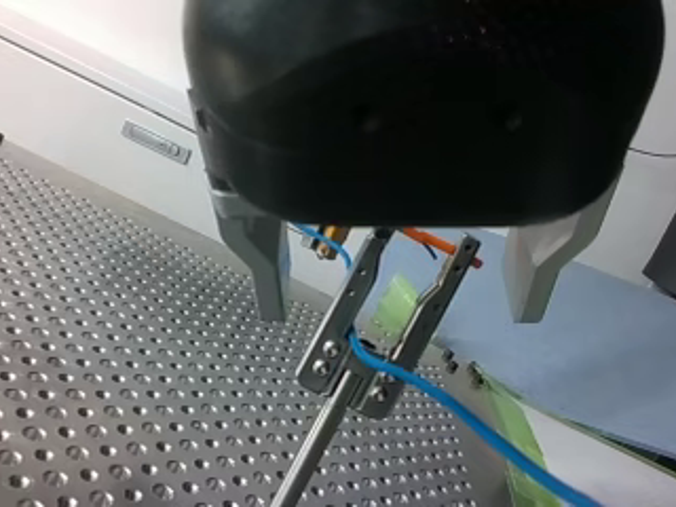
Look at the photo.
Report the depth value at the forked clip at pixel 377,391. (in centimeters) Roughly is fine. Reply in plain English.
19 cm or so.
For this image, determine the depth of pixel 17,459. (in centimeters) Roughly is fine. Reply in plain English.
I'd estimate 26 cm.
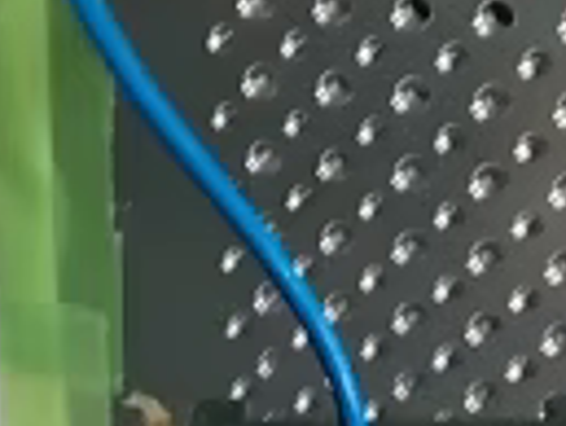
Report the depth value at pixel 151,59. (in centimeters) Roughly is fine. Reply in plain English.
35 cm or so.
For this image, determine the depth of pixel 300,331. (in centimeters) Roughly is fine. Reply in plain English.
I'd estimate 36 cm.
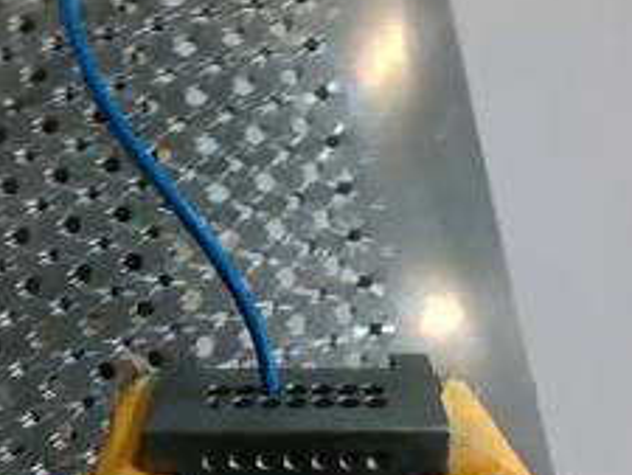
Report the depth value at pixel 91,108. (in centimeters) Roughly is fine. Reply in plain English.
34 cm or so.
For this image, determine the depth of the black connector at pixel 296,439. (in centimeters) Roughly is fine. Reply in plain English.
I'd estimate 11 cm.
